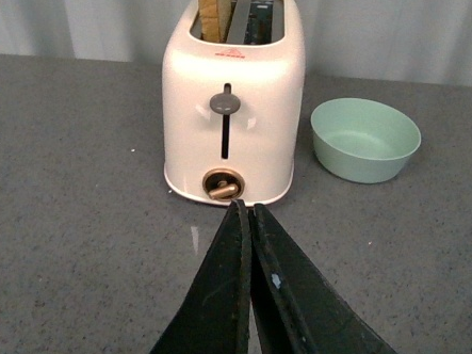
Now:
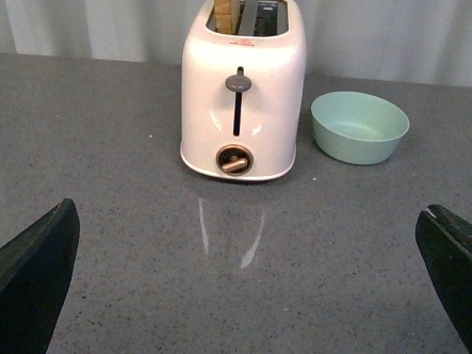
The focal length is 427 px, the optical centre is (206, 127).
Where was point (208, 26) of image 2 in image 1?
[192, 32]
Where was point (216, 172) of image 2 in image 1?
[203, 197]
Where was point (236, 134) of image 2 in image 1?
[224, 158]
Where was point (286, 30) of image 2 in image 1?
[281, 36]
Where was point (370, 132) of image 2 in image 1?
[376, 144]
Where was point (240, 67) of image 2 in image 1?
[227, 84]
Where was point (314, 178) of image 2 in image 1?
[314, 200]
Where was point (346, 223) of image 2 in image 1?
[350, 256]
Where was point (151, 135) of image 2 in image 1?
[134, 149]
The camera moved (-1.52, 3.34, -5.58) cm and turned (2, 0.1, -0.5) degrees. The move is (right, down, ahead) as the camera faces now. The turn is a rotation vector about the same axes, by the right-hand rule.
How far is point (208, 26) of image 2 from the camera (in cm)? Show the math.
Same point in image 1: (192, 32)
Lens distortion: small
With the camera's turn undone = (192, 32) rotated by (-2, -0.1, 0.5) degrees = (192, 47)
Parallax in y = 47 - 26 = 21 px
Pixels from centre = 47 - 127 = -80 px
Depth = (focal length * move down - pixels from centre * move ahead) / parallax = (427 * 3.34 - (-80) * (-5.58)) / 21 = (1426.18 - 446.4) / 21 = 979.78 / 21 = 46.7 cm
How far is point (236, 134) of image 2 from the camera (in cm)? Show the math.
Same point in image 1: (224, 158)
Lens distortion: small
With the camera's turn undone = (224, 158) rotated by (-2, -0.1, 0.5) degrees = (223, 173)
Parallax in y = 173 - 134 = 39 px
Pixels from centre = 173 - 127 = 46 px
Depth = (focal length * move down - pixels from centre * move ahead) / parallax = (427 * 3.34 - 46 * (-5.58)) / 39 = (1426.18 - (-256.68)) / 39 = 1682.86 / 39 = 43.2 cm
